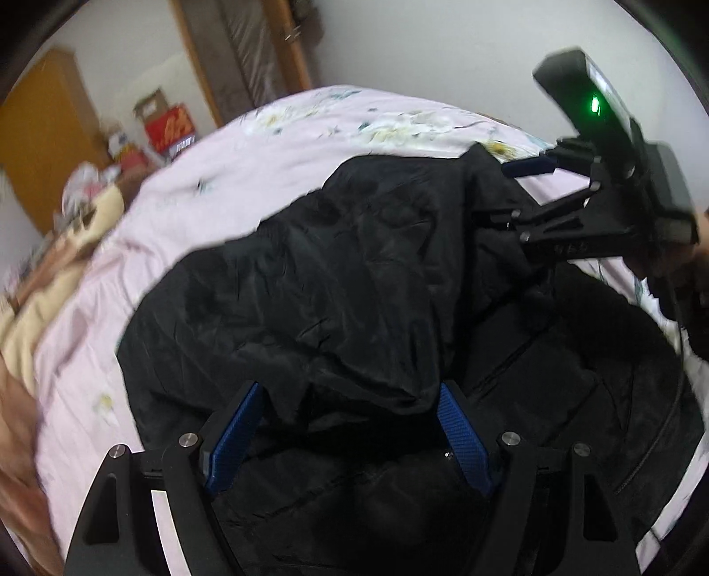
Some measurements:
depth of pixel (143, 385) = 196 millimetres
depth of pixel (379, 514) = 149 millimetres
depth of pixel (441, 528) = 134 millimetres
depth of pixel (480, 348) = 205 millimetres
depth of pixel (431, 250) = 181 millimetres
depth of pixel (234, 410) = 92 millimetres
